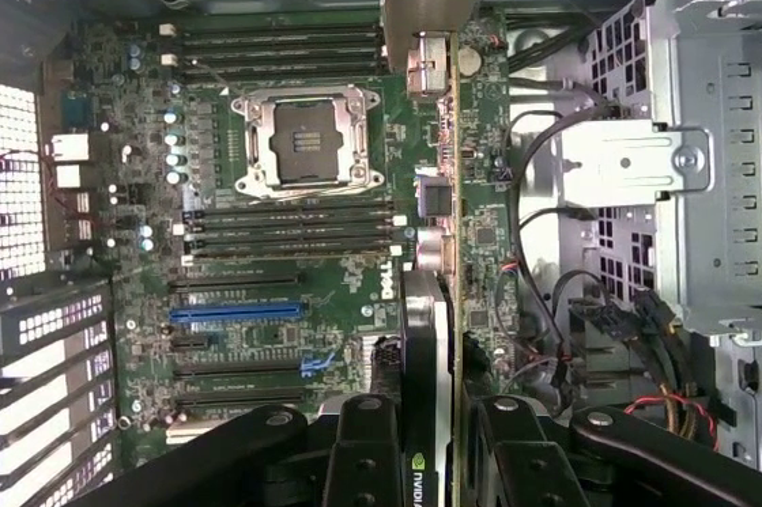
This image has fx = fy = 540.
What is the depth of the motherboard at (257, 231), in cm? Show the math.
Real size ≈ 29.0 cm
Endpoints: (88, 247), (504, 209)
Apparent size = sqrt((504 - 88)^2 + (247 - 209)^2) = 418 px
Distance = focal length * real size / apparent size = 540 * 29.0 / 418 = 37.5 cm
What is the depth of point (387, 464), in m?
0.083
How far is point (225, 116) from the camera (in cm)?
37.2
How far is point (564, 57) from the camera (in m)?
0.399
